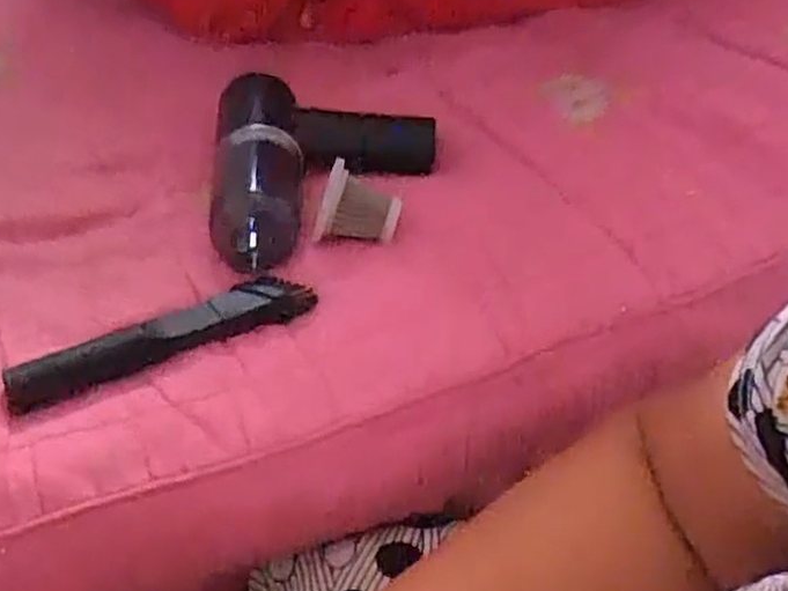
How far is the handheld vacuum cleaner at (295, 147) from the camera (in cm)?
50.7
